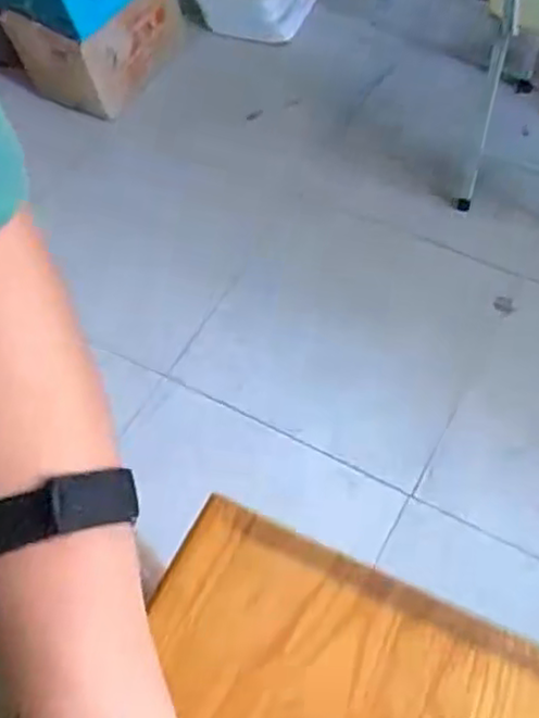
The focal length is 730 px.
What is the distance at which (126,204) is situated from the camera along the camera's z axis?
1.780 meters

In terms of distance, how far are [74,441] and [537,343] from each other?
1187mm

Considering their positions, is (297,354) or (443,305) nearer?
(443,305)

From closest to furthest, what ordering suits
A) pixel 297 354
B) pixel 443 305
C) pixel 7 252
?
pixel 7 252 → pixel 443 305 → pixel 297 354

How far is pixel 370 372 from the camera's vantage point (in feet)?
5.183

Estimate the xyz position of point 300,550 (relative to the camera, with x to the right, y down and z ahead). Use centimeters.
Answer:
(2.0, 11.8, 45.6)

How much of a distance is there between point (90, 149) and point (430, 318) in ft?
2.962

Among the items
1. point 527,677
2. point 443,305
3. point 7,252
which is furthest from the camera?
point 443,305

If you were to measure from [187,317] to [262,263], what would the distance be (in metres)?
0.220

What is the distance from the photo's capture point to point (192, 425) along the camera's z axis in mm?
1423

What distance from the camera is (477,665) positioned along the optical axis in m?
0.403

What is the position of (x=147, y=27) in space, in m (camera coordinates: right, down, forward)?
(-0.283, -0.780, 1.759)

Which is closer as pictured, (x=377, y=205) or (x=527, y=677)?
(x=527, y=677)

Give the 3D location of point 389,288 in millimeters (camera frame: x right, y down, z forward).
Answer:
(273, -160, 1639)

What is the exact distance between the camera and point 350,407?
5.124 ft

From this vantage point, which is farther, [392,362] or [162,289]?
[162,289]

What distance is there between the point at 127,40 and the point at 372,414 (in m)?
1.041

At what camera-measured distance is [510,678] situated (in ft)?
1.302

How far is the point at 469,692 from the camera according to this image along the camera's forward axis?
396mm

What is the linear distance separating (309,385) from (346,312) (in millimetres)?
191

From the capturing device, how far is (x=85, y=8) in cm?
163.1

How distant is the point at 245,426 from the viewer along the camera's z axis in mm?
1406

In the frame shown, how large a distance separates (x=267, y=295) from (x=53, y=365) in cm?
143.5
